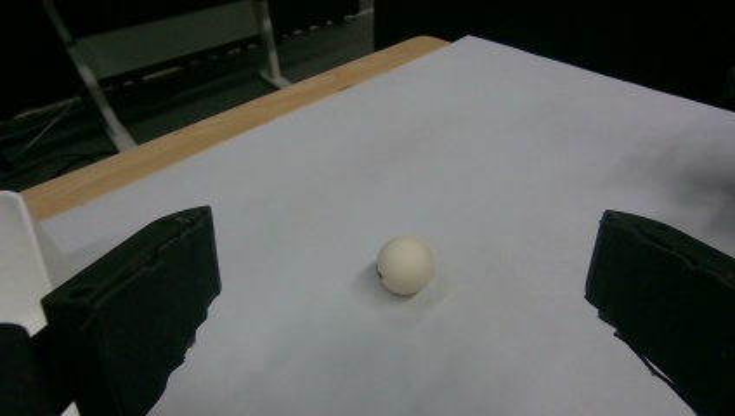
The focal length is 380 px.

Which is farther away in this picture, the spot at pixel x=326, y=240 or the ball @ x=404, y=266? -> The spot at pixel x=326, y=240
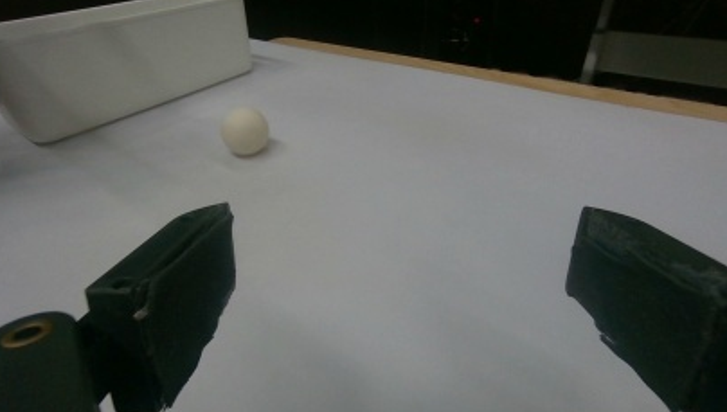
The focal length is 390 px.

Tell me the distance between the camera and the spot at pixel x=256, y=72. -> 51.8 cm
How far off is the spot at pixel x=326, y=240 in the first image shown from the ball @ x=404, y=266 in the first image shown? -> 8.5 cm
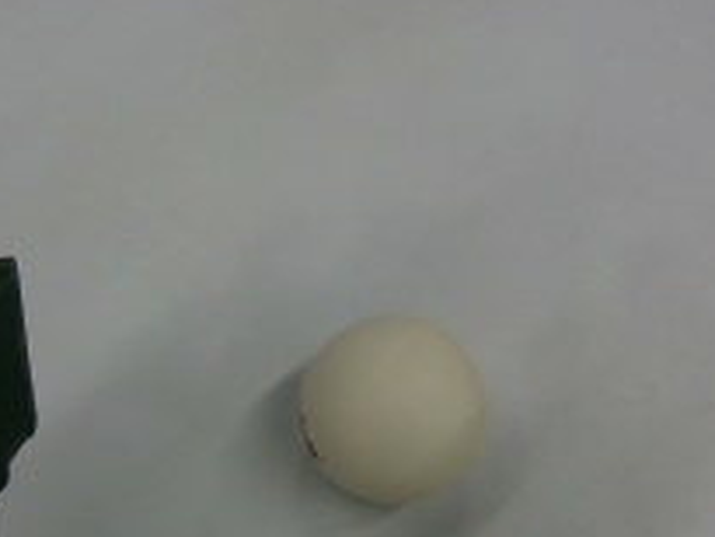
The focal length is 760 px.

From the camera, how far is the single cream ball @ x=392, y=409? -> 15.0 cm
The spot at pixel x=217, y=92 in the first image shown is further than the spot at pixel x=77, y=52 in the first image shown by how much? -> 58.4 cm
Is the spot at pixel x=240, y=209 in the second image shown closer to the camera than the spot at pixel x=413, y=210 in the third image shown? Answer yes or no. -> No
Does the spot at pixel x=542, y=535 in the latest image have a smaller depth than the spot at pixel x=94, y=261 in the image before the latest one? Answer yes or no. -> Yes
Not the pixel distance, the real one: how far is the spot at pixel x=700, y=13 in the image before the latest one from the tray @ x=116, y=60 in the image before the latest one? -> 166.5 cm
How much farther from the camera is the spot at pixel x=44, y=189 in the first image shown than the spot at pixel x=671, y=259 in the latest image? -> 17.3 cm
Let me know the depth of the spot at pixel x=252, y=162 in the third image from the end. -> 38.5 cm
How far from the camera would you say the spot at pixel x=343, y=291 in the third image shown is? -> 20.5 cm
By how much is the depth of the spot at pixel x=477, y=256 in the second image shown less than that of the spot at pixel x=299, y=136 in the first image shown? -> 19.1 cm
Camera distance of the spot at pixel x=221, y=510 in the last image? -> 17.3 cm
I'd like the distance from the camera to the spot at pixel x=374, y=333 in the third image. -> 15.8 cm
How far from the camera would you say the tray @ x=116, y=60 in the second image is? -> 38.2 cm
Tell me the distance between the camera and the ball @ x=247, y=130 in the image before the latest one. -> 31.6 cm
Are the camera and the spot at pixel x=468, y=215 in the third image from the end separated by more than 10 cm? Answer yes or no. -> Yes
